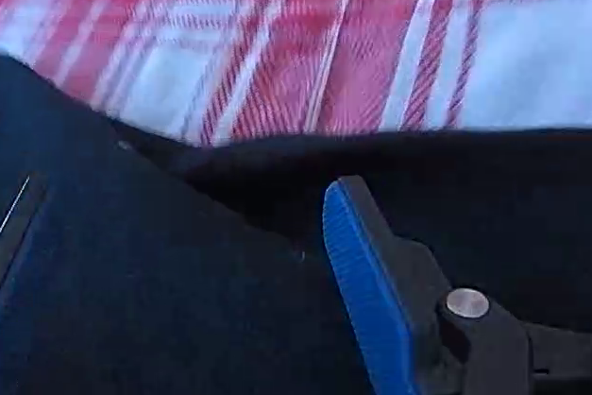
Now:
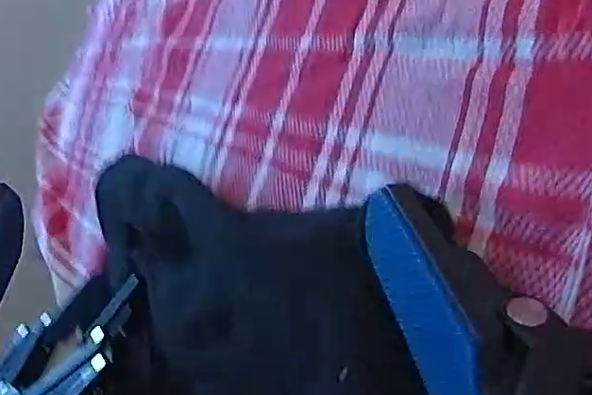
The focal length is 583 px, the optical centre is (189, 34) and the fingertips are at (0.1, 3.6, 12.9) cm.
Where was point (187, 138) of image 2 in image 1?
[6, 40]
